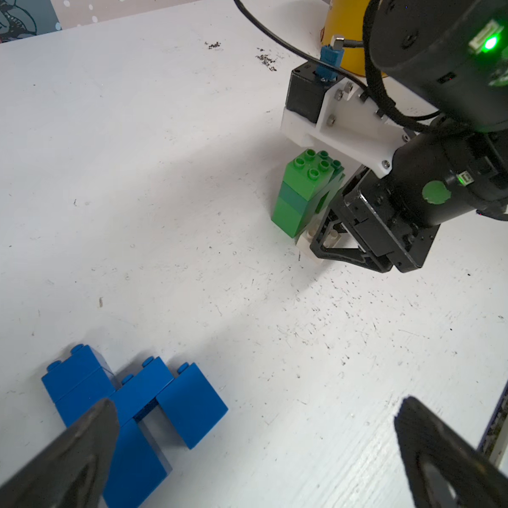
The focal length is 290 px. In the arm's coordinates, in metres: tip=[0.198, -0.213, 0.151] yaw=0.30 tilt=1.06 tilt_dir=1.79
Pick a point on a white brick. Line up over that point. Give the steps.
White brick: pixel (306, 243)
Where the gripper would land: (229, 432)
Offset right in the image: about 0.067 m
Offset up in the image: about 0.153 m
Image right, in the arm's axes = (cos(yaw), sin(yaw)) = (cos(0.30), sin(0.30)) = (0.955, 0.296)
Image up, in the arm's axes = (-sin(yaw), cos(yaw)) = (-0.296, 0.955)
Move = offset right * image right + offset up * image up = 0.067 * (0.955, 0.296) + 0.153 * (-0.296, 0.955) = (0.019, 0.166) m
New position = tip + move = (0.198, -0.213) + (0.019, 0.166) = (0.217, -0.047) m
Length of the move = sqrt(0.019^2 + 0.166^2) = 0.167 m
Already lined up (within 0.02 m)? 0.167 >= 0.02, so no
